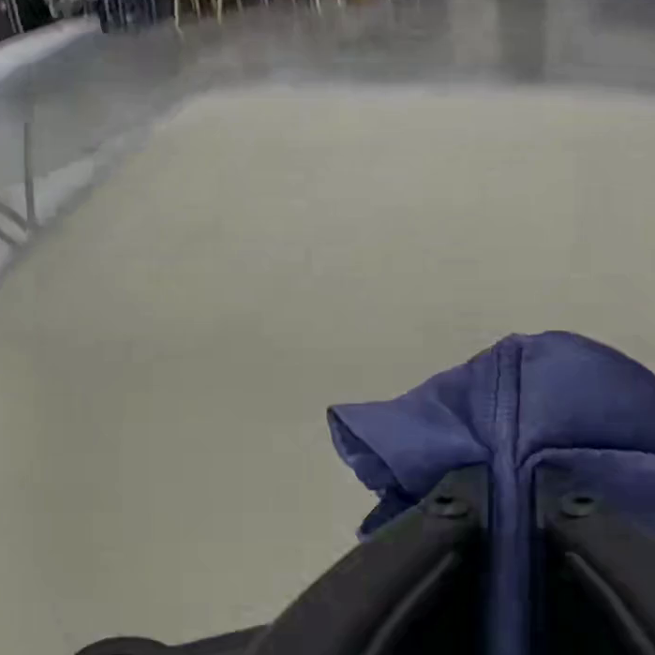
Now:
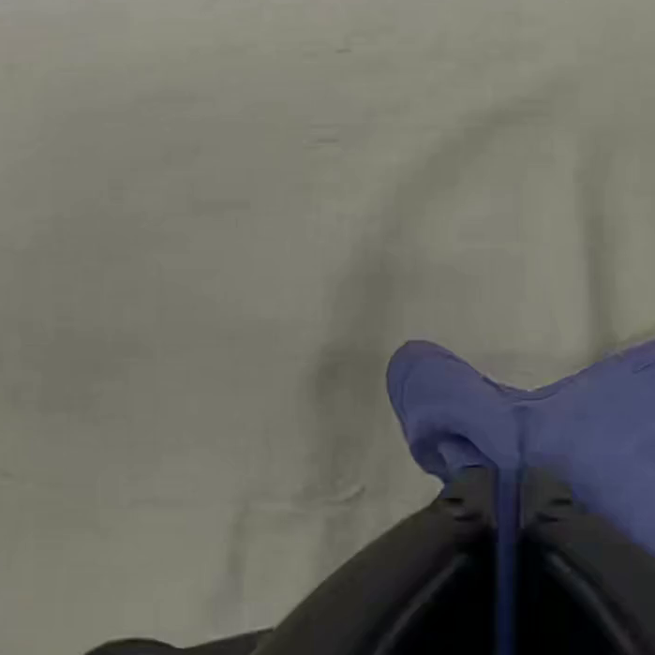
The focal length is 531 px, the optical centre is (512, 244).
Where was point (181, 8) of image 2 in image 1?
[402, 153]
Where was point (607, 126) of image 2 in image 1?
out of view
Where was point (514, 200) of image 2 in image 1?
out of view
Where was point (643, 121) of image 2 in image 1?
out of view
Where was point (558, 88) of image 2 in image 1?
out of view
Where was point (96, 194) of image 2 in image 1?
[380, 349]
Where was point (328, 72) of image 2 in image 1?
[565, 243]
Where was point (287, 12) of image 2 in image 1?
[507, 170]
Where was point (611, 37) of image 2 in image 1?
out of view
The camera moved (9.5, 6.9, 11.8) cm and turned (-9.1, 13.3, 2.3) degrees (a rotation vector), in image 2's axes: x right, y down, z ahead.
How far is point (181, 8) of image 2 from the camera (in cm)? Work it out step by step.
Same point in image 1: (402, 153)
Lens distortion: too large to triangulate
Depth ≈ 57.9 cm
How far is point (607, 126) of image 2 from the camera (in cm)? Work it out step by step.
Same point in image 1: out of view, so can't triangulate
Depth ≈ 46.2 cm
